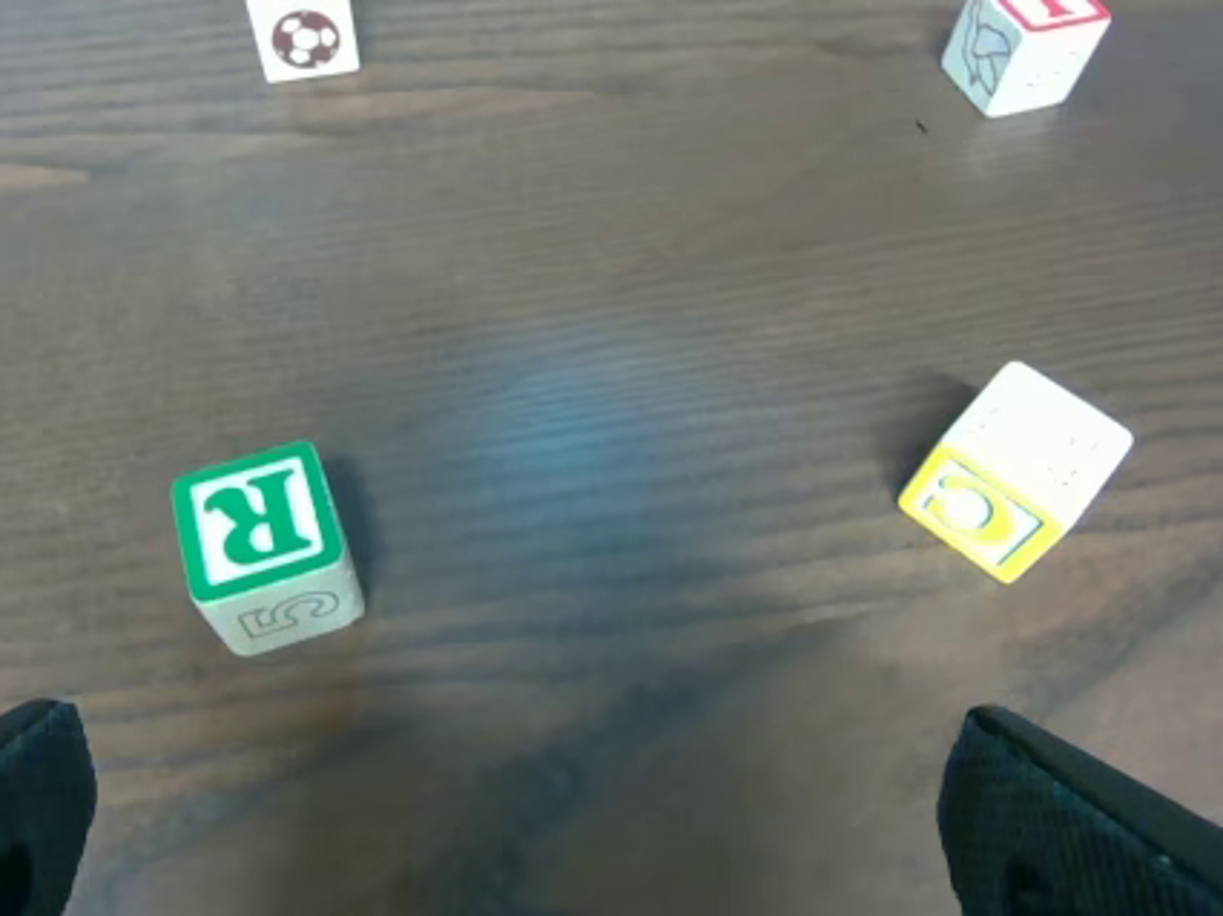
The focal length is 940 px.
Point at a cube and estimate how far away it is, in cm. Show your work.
Position in the image: (1034, 18)
Endpoints: (965, 6), (1079, 73)
Size in the image = sqrt((1079 - 965)^2 + (73 - 6)^2) = 132 px
Physical size: about 4.0 cm
Depth = focal length * physical size / size in the image = 940 * 4.0 / 132 = 28.5 cm
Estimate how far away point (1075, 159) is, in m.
0.283
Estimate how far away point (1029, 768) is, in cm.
8.0
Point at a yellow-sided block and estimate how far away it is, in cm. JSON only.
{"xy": [971, 509], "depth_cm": 20.0}
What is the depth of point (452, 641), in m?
0.202
